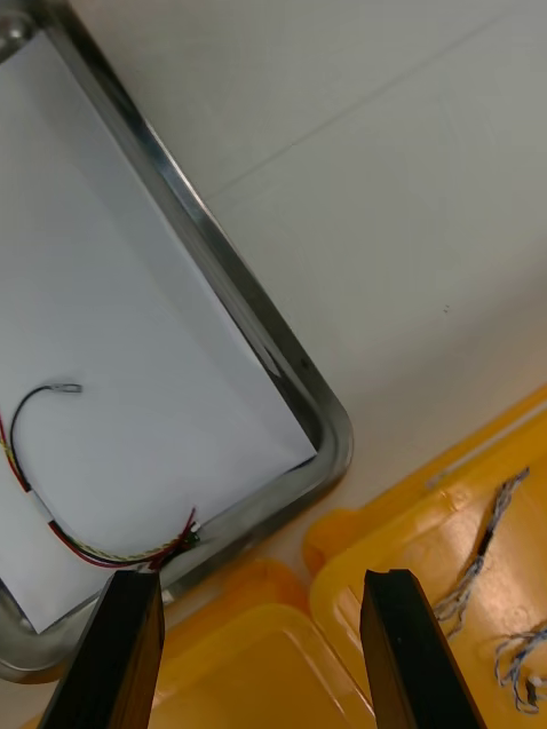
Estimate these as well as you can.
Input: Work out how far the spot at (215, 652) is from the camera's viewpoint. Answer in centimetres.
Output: about 22.8 cm
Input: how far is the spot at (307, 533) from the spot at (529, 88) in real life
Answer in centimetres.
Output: about 32.1 cm
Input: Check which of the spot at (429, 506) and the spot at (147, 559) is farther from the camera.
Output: the spot at (147, 559)
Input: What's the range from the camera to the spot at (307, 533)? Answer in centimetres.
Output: about 29.4 cm
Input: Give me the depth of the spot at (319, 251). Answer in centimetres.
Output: about 28.6 cm
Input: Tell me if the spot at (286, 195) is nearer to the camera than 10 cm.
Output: no
